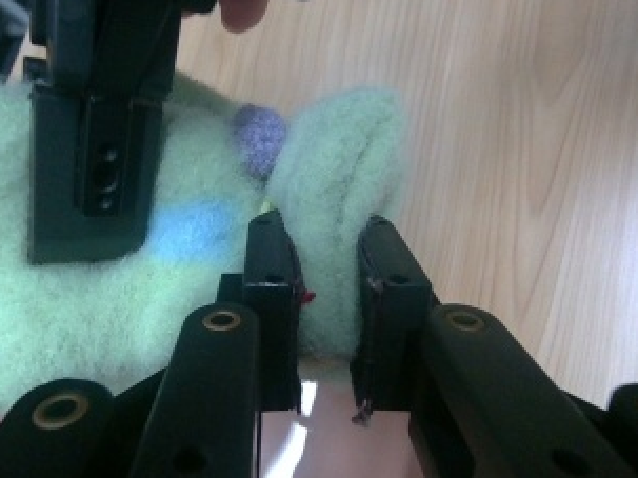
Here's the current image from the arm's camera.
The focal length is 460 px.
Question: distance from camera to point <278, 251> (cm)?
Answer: approx. 8.4 cm

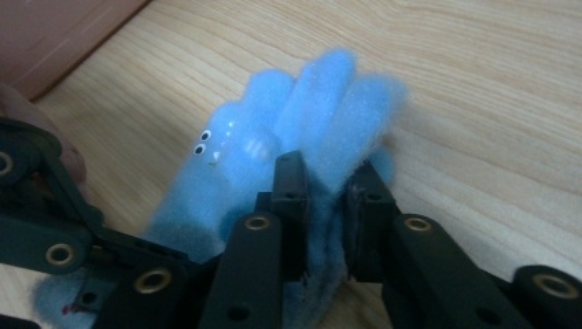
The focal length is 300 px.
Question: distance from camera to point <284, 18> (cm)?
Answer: approx. 16.1 cm

